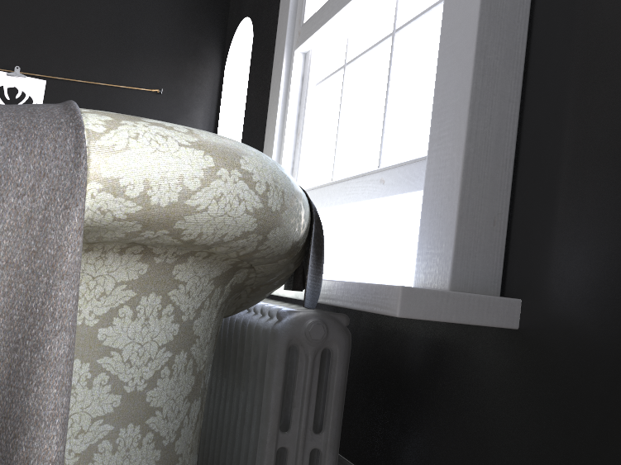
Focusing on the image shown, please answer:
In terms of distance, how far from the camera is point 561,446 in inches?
56.4

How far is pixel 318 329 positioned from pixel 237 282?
1.73 ft

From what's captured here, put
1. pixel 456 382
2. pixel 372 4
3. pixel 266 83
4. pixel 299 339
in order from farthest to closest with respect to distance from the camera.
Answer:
pixel 266 83 > pixel 372 4 > pixel 299 339 > pixel 456 382

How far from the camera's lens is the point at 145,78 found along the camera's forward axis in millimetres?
5296

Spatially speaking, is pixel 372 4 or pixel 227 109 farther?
pixel 227 109

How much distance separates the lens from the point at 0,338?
965 mm

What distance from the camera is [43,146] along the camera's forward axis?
992 mm

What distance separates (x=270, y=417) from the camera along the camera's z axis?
6.63ft

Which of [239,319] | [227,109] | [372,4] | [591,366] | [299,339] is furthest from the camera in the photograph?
[227,109]

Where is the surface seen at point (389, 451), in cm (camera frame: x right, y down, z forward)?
(23, 64, 212)

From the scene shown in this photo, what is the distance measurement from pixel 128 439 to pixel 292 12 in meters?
2.44

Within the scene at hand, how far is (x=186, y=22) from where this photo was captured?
541 cm

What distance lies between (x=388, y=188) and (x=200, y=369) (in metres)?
0.96

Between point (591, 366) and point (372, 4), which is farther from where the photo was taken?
point (372, 4)

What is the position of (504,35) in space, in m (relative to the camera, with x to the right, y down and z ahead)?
(0.45, -0.45, 1.71)

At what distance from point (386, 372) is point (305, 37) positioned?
1.55 m

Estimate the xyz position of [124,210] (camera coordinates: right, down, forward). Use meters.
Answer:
(-0.27, -0.03, 1.06)

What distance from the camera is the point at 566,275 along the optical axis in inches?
58.7

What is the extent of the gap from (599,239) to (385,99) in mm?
1115

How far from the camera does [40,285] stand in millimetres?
970

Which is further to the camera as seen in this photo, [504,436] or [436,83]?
[436,83]

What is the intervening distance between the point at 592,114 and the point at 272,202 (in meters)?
0.69

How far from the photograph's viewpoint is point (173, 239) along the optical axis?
3.81ft
